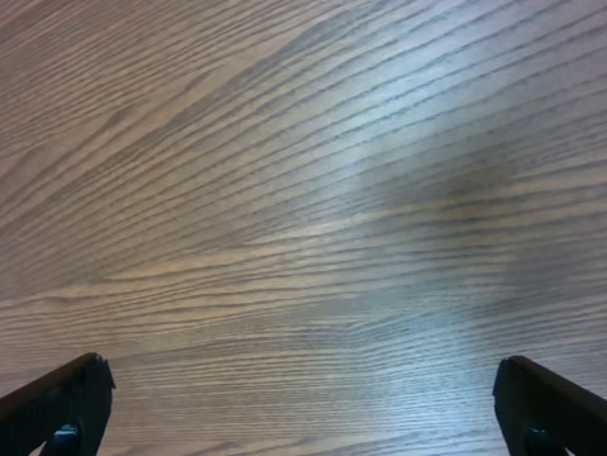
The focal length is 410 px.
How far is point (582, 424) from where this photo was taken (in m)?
0.07

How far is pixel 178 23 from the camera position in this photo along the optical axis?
27.3 cm

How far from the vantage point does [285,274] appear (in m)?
0.29

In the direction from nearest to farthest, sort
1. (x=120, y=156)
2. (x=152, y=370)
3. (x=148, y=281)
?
(x=120, y=156) < (x=148, y=281) < (x=152, y=370)

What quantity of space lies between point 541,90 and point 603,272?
10.9 cm

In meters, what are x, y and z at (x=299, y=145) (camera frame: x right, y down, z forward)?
(-0.003, -0.054, 0.268)

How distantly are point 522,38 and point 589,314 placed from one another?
0.16 m

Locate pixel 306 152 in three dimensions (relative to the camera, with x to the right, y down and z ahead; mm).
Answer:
(2, -49, 268)

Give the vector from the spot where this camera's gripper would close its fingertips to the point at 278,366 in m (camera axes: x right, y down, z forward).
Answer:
(-0.019, 0.072, 0.221)

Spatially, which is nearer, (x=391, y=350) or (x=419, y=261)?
(x=419, y=261)

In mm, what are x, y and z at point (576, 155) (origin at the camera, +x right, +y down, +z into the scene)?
(149, -40, 222)

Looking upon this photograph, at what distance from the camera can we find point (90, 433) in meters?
0.09

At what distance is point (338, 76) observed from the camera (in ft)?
0.82

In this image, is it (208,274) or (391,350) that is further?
(208,274)

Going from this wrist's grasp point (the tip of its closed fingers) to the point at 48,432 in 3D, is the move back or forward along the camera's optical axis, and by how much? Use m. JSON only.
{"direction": "back", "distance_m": 0.022}

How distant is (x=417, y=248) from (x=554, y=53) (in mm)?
130

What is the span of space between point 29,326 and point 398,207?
367 millimetres

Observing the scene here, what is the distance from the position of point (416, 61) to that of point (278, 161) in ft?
0.34

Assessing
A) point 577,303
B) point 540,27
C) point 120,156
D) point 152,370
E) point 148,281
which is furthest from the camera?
point 152,370

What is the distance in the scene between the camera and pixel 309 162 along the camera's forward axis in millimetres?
269

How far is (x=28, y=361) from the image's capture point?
0.41 m

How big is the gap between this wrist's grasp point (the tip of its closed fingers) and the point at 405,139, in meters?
0.19

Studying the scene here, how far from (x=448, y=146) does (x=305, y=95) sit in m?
0.09

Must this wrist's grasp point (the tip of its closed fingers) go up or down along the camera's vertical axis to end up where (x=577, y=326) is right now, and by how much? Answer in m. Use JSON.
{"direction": "down", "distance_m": 0.024}

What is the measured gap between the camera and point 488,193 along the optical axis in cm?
24.1

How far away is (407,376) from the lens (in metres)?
0.28

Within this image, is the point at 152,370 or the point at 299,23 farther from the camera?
the point at 152,370
